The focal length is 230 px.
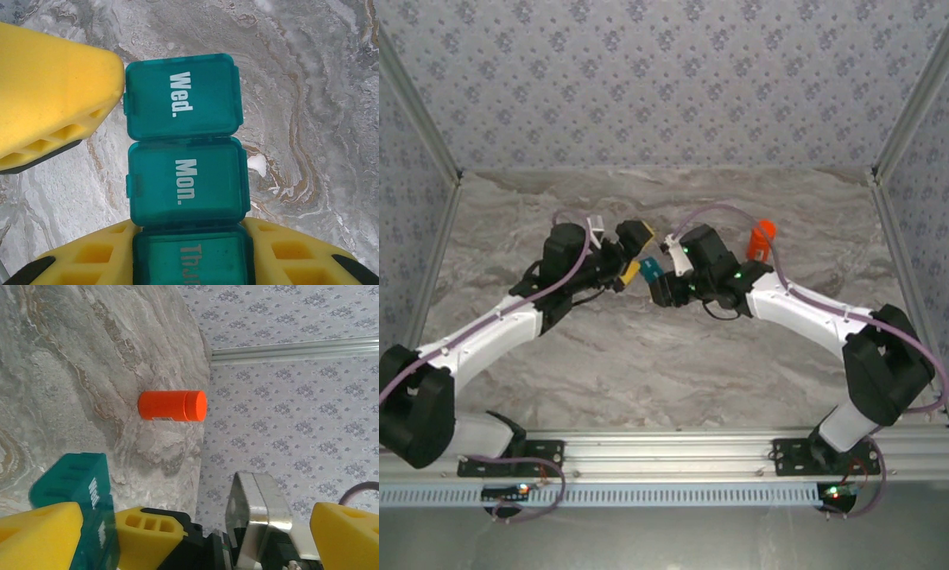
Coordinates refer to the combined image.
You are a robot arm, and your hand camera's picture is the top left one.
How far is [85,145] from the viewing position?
303mm

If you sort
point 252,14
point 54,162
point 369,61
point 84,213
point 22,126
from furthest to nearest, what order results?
point 54,162
point 84,213
point 252,14
point 369,61
point 22,126

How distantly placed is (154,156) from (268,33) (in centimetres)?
22.4

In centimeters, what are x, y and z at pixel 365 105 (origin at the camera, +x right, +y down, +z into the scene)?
(14.8, -3.1, 19.3)

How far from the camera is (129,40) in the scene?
31.8 cm

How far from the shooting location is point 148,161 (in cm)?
7.8

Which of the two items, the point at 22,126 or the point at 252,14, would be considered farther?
the point at 252,14

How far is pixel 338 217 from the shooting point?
0.183 metres

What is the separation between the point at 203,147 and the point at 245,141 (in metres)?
0.157

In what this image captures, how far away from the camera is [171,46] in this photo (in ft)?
0.944

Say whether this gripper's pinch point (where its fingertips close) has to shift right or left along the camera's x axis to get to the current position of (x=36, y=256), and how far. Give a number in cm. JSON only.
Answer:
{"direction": "left", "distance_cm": 4.4}

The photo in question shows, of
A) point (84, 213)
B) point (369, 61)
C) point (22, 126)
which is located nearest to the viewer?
point (22, 126)

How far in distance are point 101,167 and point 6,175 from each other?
184 mm

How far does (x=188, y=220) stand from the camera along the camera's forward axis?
0.075 m

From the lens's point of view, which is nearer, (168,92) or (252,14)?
(168,92)

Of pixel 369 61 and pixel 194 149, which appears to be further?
pixel 369 61

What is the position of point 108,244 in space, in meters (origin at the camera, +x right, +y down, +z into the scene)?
(-0.025, 0.031, 0.071)

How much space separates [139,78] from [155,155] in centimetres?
2.7

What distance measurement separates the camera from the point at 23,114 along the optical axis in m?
0.074

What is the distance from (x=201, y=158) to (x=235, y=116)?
1.8 cm

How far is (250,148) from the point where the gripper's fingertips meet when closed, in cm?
14.4

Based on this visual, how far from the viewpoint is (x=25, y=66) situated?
76 mm

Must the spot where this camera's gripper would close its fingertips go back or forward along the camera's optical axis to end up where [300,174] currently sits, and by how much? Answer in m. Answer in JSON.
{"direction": "forward", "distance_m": 0.107}

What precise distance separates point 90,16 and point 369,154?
1.339 feet

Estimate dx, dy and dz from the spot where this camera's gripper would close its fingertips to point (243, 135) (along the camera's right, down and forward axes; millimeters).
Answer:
(51, -42, 134)

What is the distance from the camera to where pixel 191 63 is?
0.260 feet

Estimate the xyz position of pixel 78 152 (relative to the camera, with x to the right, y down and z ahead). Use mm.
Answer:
(-148, 13, 304)
